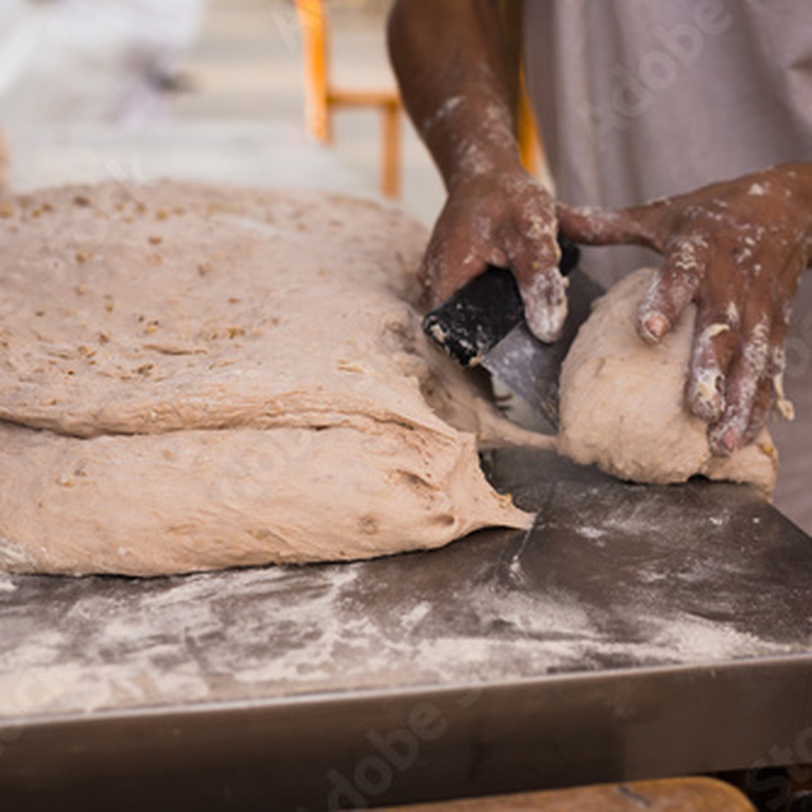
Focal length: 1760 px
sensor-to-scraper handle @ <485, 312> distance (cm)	115
